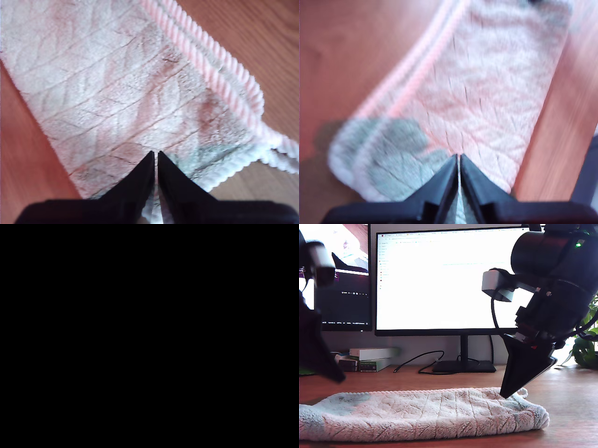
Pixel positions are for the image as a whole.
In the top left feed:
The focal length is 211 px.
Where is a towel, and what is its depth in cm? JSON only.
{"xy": [102, 84], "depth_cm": 15.7}
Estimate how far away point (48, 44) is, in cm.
16.7
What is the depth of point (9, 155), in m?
0.17
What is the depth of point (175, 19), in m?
0.16
